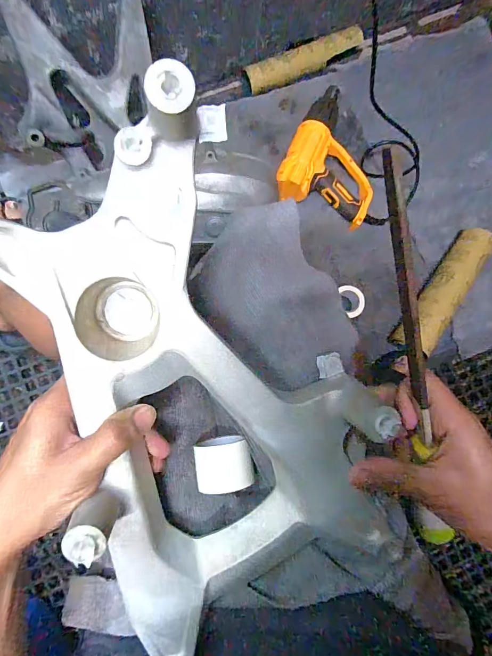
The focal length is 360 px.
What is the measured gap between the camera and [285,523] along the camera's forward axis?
0.905 feet

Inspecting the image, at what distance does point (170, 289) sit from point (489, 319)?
733mm

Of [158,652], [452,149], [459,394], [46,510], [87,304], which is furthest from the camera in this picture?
[452,149]

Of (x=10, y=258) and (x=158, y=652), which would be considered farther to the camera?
(x=158, y=652)

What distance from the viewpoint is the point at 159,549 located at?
25.9 cm

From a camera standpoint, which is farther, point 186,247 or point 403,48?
point 403,48

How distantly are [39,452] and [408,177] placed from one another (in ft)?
2.517

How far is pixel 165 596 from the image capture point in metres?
0.266

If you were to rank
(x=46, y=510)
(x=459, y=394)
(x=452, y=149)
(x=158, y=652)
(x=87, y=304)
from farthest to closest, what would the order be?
(x=452, y=149) > (x=459, y=394) > (x=158, y=652) > (x=87, y=304) > (x=46, y=510)

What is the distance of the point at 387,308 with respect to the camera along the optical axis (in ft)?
2.352

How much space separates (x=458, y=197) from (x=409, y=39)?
41.4 centimetres

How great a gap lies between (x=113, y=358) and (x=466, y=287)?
0.698m

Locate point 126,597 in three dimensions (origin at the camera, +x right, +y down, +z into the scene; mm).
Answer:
(-87, 195, 260)

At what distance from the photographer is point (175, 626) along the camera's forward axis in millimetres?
273

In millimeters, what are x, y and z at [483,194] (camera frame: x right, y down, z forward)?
(507, -286, 769)

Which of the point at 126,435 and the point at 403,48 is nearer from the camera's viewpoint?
the point at 126,435

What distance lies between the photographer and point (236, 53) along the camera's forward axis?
0.747 m

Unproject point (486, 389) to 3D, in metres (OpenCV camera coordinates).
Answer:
(0.486, 0.124, 0.726)

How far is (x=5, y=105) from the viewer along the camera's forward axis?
0.620 metres

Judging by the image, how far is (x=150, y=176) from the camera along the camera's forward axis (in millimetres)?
215

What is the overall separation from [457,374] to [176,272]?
2.276ft

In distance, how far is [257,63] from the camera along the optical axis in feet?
2.518

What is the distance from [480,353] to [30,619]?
80.5 cm
